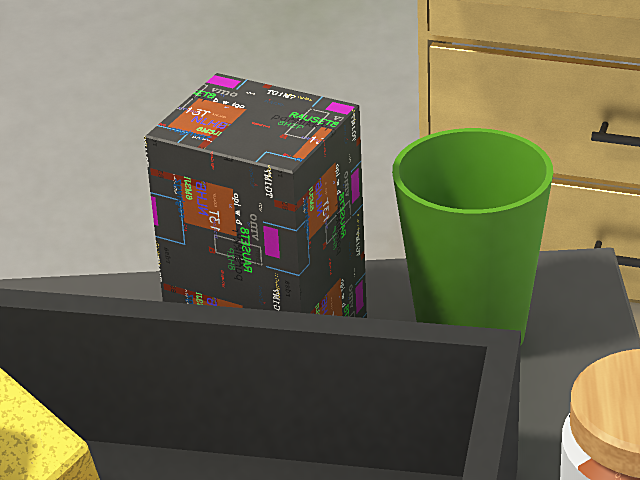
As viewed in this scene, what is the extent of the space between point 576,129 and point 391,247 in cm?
35.4

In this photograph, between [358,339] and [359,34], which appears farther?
[359,34]

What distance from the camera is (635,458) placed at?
0.618 metres

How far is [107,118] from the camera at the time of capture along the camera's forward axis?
2682 millimetres

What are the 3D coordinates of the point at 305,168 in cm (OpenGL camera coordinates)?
(-0.6, 3.0, -75.1)

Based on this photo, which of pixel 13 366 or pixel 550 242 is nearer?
pixel 13 366

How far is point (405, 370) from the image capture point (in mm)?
748

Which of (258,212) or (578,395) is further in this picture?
(258,212)

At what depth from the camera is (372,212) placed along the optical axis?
2.441 metres

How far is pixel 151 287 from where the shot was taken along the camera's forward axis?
90.6 centimetres

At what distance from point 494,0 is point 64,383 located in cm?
109.3

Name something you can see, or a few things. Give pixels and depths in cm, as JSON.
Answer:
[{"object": "box", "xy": [259, 200], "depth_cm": 75.9}]

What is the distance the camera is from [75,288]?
2.979ft

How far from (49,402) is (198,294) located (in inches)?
3.21

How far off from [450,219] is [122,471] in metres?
0.181

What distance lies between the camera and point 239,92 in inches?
31.42

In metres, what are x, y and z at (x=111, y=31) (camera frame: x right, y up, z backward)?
(-0.339, 0.339, -2.914)

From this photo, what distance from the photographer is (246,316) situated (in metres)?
0.756
